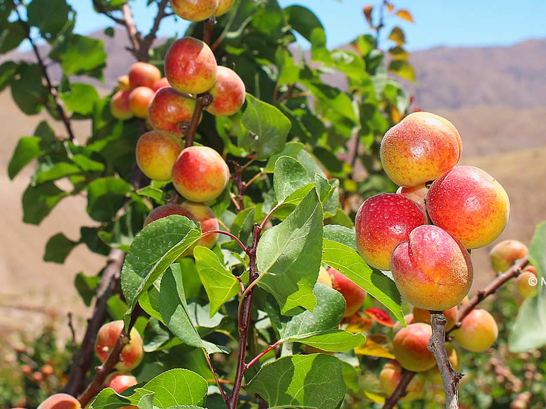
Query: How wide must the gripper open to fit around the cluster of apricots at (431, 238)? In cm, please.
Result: I'd say 9.2 centimeters.
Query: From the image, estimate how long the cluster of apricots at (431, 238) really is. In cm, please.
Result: I'd guess 17.2 centimeters.
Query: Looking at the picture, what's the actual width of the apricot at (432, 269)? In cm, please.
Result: I'd estimate 4.7 centimeters.
